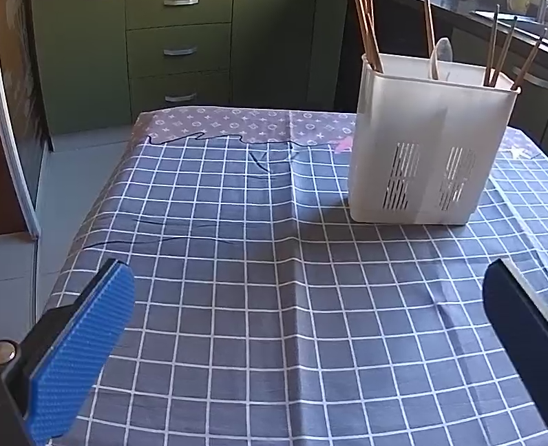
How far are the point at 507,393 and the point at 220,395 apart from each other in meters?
0.207

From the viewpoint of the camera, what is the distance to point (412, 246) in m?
0.393

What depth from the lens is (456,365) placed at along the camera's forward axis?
0.290 m

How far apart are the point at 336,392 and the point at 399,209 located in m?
0.201

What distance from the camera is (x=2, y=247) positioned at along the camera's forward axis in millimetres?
1289

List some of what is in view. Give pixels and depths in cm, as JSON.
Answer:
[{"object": "white utensil holder", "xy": [425, 147], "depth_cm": 35.7}, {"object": "tabletop", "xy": [312, 350], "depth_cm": 30.4}]

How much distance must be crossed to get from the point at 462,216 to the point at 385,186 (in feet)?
0.322

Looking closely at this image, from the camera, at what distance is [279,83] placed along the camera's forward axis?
6.506 ft

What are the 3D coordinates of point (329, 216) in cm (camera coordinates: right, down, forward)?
(5.6, -0.7, 42.8)

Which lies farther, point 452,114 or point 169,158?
point 169,158

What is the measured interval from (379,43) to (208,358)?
4.595ft

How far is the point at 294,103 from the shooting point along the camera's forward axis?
6.843 ft

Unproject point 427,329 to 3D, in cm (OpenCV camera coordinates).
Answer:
(12.0, 8.9, 31.8)

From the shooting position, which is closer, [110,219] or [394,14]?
[110,219]

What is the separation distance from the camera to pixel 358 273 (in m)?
0.367

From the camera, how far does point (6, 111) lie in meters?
1.046

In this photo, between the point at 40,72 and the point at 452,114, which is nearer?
the point at 452,114

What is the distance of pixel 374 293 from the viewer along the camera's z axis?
34.9cm
